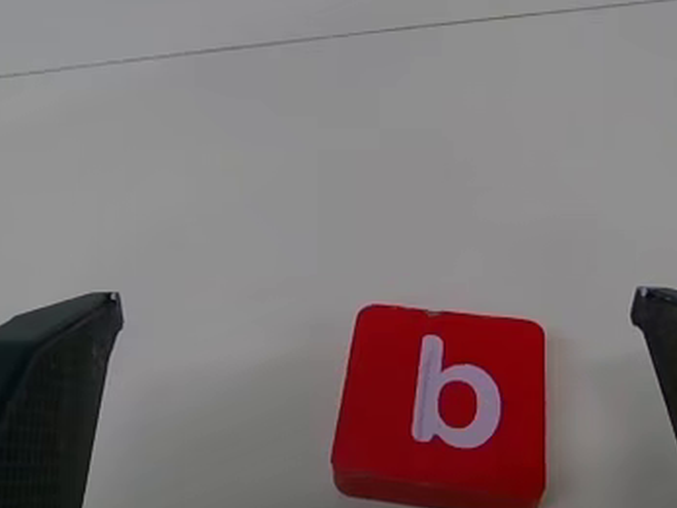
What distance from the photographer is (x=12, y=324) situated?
8.4cm

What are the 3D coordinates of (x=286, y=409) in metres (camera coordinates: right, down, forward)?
(-0.009, 0.027, 0.134)

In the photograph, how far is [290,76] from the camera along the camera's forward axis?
208mm

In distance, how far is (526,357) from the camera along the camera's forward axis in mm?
130

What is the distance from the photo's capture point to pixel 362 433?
0.122 metres

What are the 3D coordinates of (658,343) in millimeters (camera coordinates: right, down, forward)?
(41, 11, 100)

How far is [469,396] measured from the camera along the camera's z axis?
0.412ft

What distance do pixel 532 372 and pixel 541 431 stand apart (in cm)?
1.0

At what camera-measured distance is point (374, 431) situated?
0.401ft

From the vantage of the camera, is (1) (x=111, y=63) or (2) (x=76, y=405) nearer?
(2) (x=76, y=405)

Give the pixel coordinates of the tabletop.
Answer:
[269, 129]

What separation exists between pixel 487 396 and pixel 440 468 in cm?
1.5

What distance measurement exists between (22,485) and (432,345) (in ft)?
0.254

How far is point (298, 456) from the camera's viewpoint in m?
0.128

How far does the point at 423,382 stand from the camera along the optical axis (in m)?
0.127
